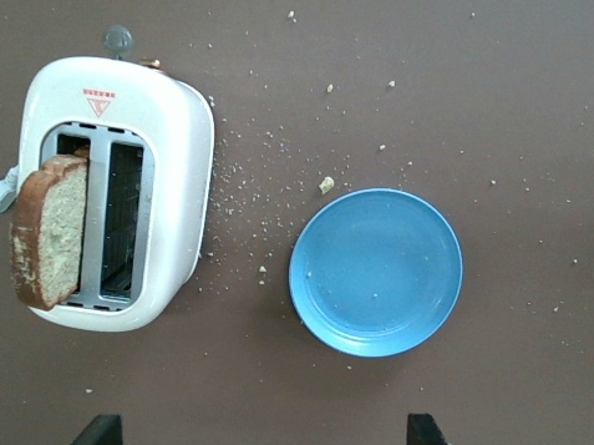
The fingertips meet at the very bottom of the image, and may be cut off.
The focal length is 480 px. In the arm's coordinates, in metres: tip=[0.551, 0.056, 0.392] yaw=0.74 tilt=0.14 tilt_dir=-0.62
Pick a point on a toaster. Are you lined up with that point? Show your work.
Toaster: pixel (145, 125)
Going straight down, the gripper lands at: (277, 218)
Gap right in the picture ≈ -0.097 m
Gap up in the picture ≈ 0.104 m
Picture right, in the arm's axes = (cos(yaw), sin(yaw)) = (cos(0.74), sin(0.74)) = (0.738, 0.674)
Picture up, in the arm's axes = (-sin(yaw), cos(yaw)) = (-0.674, 0.738)
Move = gap right × picture right + gap up × picture up = -0.097 × (0.738, 0.674) + 0.104 × (-0.674, 0.738) = (-0.142, 0.011) m
Target = tip + move = (0.551, 0.056) + (-0.142, 0.011) = (0.409, 0.067) m
Distance to move = √((-0.142)² + 0.011²) = 0.142 m
Lined up (within 0.02 m)? 0.142 ≥ 0.02, so no
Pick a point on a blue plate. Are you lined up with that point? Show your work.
Blue plate: pixel (376, 256)
Going straight down, the gripper lands at: (277, 218)
Gap right in the picture ≈ 0.113 m
Gap up in the picture ≈ -0.047 m
Picture right, in the arm's axes = (cos(yaw), sin(yaw)) = (cos(0.74), sin(0.74)) = (0.738, 0.674)
Picture up, in the arm's axes = (-sin(yaw), cos(yaw)) = (-0.674, 0.738)
Move = gap right × picture right + gap up × picture up = 0.113 × (0.738, 0.674) + (-0.047) × (-0.674, 0.738) = (0.115, 0.041) m
Target = tip + move = (0.551, 0.056) + (0.115, 0.041) = (0.666, 0.097) m
Distance to move = √(0.115² + 0.041²) = 0.122 m
Lined up (within 0.02 m)? 0.122 ≥ 0.02, so no
